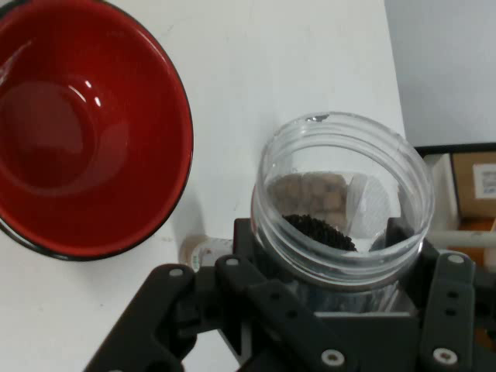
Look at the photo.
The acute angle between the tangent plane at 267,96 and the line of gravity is 90 deg.
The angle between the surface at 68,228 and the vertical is 23 deg.
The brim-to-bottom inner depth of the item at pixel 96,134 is 58 millimetres.
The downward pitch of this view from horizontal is 39 deg.
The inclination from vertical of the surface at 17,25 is 32 deg.
